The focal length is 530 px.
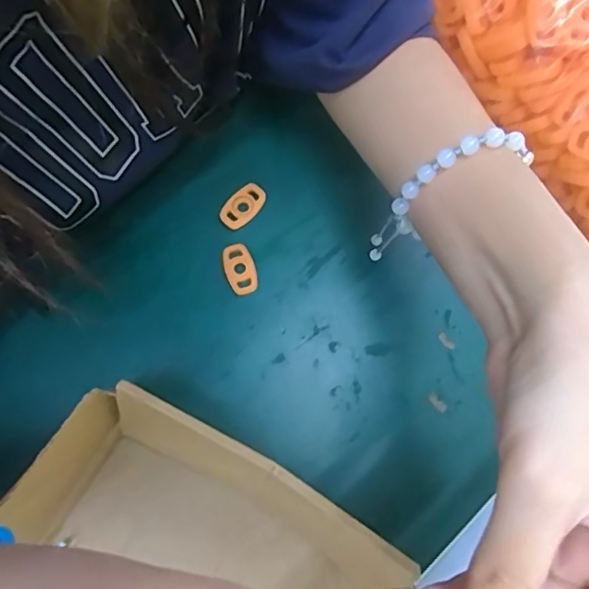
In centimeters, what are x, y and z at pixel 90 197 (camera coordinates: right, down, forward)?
(-12.0, -5.7, 31.6)

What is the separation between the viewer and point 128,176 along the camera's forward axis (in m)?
0.331

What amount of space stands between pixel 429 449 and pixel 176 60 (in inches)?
10.31

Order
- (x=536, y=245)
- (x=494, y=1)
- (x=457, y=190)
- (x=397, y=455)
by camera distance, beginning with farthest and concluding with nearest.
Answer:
(x=397, y=455) → (x=494, y=1) → (x=457, y=190) → (x=536, y=245)

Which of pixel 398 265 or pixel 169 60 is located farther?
pixel 398 265

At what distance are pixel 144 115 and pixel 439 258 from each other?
0.184 metres

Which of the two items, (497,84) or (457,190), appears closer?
(457,190)

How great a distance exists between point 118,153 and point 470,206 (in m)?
0.205

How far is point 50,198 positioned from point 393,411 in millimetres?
234

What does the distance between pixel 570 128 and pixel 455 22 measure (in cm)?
8.8

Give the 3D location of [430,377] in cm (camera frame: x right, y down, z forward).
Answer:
(8.4, 5.1, 33.1)

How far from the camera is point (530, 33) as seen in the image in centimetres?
27.2

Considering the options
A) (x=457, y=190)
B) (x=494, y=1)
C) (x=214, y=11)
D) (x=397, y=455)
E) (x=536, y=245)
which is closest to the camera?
(x=536, y=245)

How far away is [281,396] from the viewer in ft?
1.067

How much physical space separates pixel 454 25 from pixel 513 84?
0.048 metres

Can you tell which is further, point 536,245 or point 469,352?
point 469,352

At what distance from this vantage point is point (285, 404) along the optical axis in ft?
1.064

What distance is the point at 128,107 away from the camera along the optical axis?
29.3 centimetres

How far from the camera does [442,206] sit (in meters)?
0.232

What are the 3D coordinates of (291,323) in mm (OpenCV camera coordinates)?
(-2, 18, 334)

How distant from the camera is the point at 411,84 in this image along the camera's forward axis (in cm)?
27.3

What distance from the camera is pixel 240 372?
0.324 m

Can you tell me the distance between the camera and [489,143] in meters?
0.229
